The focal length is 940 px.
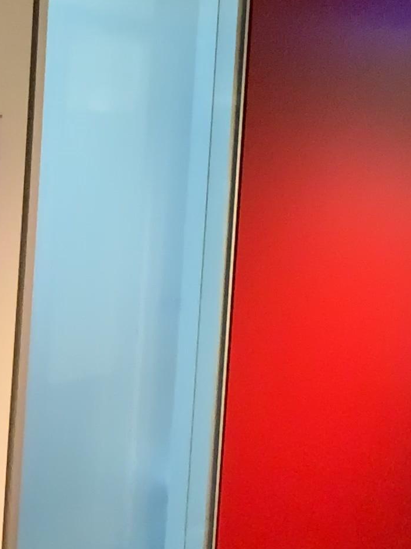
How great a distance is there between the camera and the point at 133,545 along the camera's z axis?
5.48ft

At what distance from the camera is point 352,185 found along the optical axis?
193cm

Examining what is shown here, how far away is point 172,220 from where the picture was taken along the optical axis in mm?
1625

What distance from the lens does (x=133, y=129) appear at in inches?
60.5

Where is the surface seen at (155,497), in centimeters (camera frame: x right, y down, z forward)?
(-9, 39, 169)

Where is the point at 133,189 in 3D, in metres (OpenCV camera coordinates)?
(-0.12, -0.14, 1.56)

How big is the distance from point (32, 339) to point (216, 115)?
0.49m

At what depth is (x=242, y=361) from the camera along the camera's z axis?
5.58 ft

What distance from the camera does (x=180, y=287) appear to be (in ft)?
5.33

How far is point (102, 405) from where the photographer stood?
1.54 m

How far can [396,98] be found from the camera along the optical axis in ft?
6.71

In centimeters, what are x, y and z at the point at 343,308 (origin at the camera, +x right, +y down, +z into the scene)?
(29, 7, 196)

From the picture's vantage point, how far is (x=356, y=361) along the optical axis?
2.03 meters
